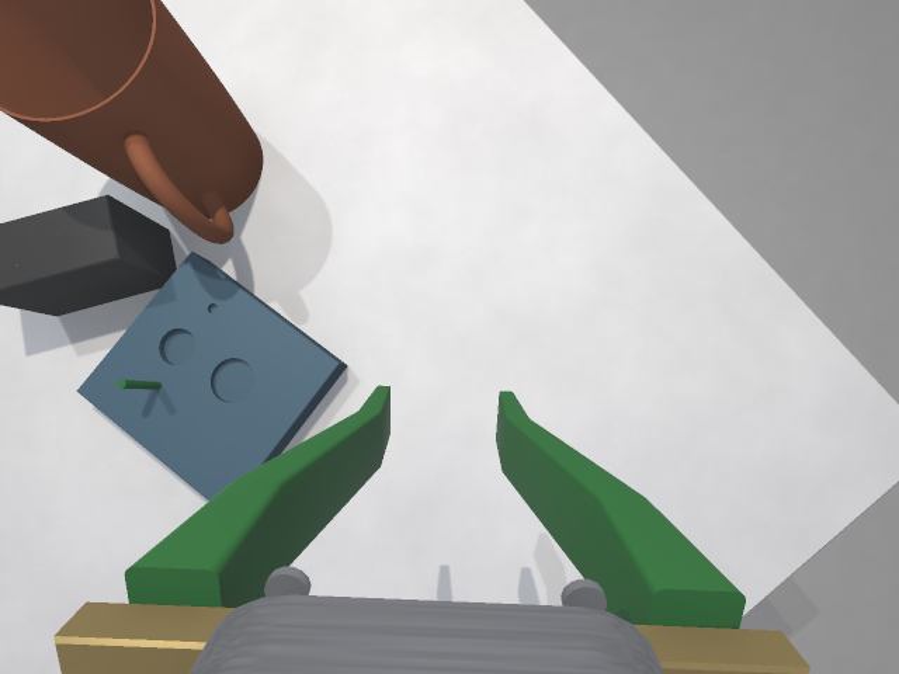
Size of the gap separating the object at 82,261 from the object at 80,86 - 0.8 centimeters
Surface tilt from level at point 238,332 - 0°
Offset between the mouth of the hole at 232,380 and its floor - 0.4 centimeters
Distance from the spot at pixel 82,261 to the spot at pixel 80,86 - 9.6 centimeters
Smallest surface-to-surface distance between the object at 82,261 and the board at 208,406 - 0.6 centimeters
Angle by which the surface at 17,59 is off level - 90°
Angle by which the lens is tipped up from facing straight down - 8°
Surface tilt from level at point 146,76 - 89°
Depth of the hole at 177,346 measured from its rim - 0.5 centimeters
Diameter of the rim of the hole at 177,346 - 2.1 centimeters
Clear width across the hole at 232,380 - 2.5 centimeters
